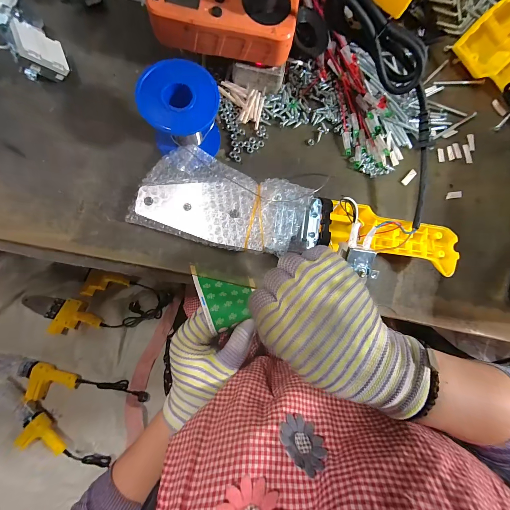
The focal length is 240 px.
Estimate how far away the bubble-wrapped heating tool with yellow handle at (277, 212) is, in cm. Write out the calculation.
Endpoints: (145, 177), (454, 273)
Actual size ≈ 32.4 cm
Size in pixels = √((454 - 145)² + (273 - 177)²) = 324 px
Distance = focal length × actual size / size in pixels = 240 × 32.4 / 324 = 24.0 cm
